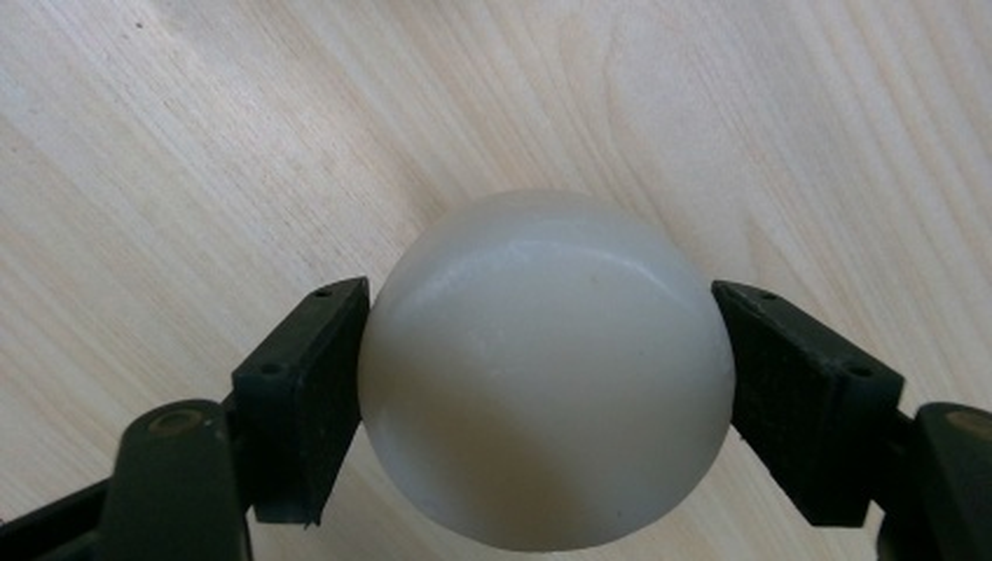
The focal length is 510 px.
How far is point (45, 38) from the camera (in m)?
0.134
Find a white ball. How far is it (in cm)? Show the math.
Pixel: (546, 365)
Edges: (359, 371), (731, 371)
Span in the image = 731 - 359 = 372 px
Real span ≈ 5.9 cm
Depth = focal length * real span / span in the image = 510 * 5.9 / 372 = 8.1 cm
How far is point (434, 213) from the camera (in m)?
0.150
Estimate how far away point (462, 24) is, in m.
0.136
